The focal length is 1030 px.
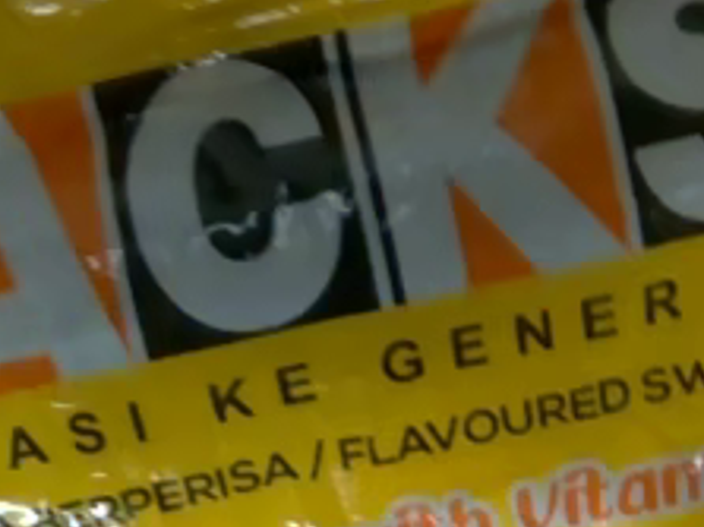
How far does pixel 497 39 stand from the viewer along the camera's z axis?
0.231 ft

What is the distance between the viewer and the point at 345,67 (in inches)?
2.76

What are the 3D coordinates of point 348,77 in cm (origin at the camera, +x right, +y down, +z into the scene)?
(0.0, -1.2, 7.0)

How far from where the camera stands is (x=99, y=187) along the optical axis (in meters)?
0.07

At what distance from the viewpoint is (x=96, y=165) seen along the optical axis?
7.0 centimetres

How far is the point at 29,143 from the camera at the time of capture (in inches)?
2.76

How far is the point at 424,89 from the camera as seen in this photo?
0.07 metres

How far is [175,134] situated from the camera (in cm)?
7.0

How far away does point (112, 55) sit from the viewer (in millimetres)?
69

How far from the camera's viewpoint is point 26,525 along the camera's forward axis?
75 mm

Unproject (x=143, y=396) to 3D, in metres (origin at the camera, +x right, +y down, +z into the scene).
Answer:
(-0.015, 0.010, 0.074)
